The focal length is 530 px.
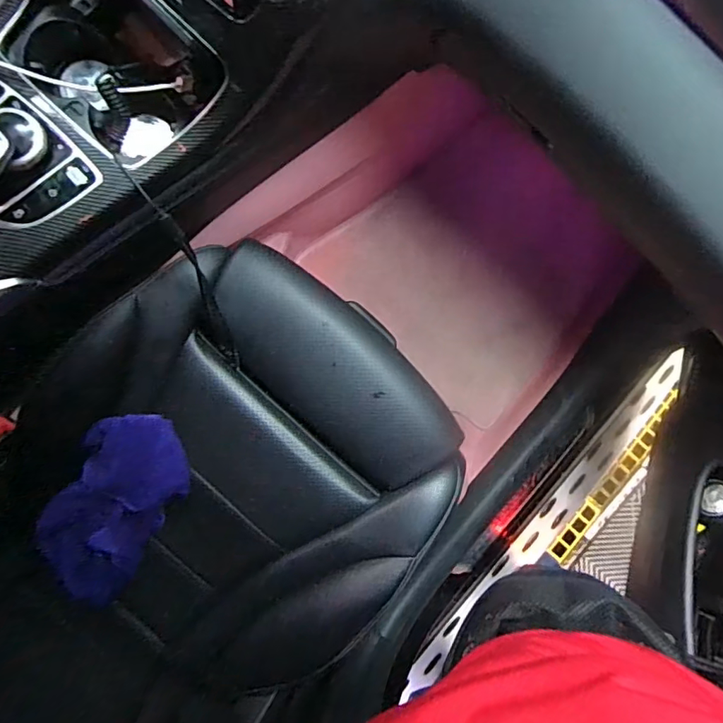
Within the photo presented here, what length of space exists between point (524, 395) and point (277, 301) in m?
0.533

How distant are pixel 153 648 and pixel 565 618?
1.665ft

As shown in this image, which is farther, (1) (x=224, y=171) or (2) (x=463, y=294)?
(2) (x=463, y=294)

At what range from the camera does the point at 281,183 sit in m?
0.779

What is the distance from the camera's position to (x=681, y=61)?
372 millimetres

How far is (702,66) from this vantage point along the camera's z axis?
1.206 ft

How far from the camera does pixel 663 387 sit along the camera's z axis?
3.540 feet

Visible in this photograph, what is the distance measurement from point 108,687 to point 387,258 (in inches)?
29.53

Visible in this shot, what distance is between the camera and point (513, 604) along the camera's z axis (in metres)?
0.534

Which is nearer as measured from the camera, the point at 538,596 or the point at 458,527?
the point at 538,596

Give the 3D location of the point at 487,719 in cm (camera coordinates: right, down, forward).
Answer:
(6.8, 19.2, 28.2)

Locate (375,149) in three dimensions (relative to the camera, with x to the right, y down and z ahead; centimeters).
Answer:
(2.3, -34.9, 86.6)

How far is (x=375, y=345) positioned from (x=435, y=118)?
443mm

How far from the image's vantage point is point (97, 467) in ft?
2.022

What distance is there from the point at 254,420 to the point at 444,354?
41.9 centimetres

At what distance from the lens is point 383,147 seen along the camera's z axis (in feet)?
2.856

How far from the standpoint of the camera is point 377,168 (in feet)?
2.916

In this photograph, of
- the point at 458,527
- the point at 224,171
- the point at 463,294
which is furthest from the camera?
the point at 463,294

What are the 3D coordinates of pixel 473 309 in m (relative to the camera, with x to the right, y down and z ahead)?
(0.202, -0.094, 0.949)

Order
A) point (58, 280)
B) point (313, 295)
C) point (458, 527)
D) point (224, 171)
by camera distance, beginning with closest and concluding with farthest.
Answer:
1. point (58, 280)
2. point (224, 171)
3. point (313, 295)
4. point (458, 527)

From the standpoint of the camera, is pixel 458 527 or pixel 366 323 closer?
pixel 366 323

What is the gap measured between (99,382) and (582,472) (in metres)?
0.869

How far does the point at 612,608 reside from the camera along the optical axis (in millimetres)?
508
